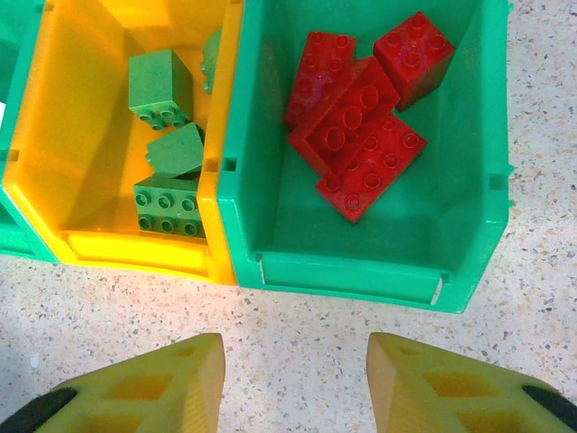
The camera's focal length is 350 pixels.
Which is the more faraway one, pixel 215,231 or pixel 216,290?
pixel 216,290
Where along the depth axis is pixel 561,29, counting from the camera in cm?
22.0 centimetres
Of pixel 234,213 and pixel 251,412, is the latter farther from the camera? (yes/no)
yes
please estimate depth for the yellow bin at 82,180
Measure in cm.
22.5 centimetres
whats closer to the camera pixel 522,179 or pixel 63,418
pixel 63,418
